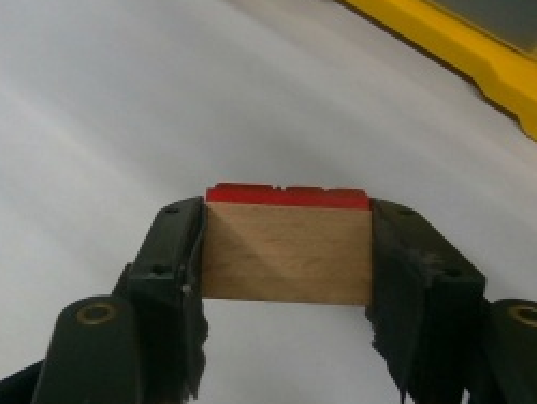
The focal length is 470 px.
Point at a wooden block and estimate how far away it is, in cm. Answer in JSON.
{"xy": [286, 252], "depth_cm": 8.6}
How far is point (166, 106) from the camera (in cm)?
22.8
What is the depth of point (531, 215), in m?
0.208
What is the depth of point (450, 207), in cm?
21.0
